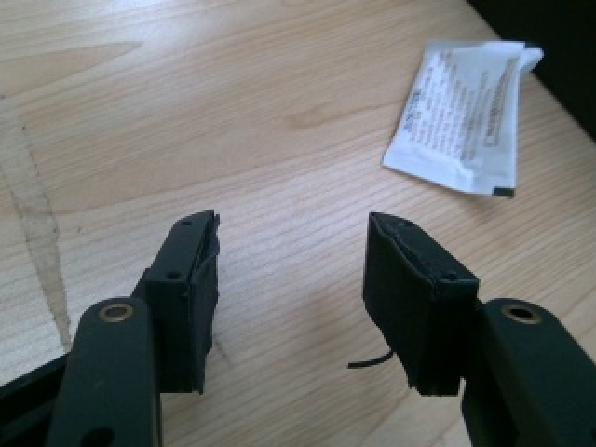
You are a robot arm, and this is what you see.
The white paper sachet has a width of 3.8 cm.
